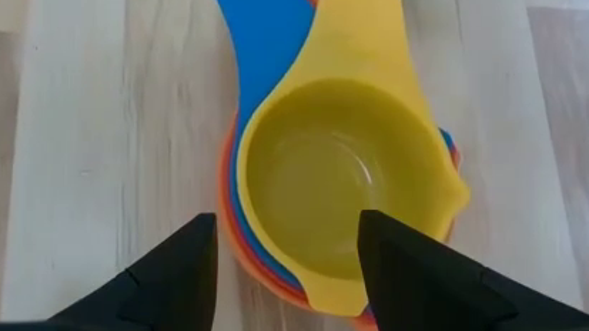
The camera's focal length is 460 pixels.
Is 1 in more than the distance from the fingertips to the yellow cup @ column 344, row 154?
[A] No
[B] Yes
A
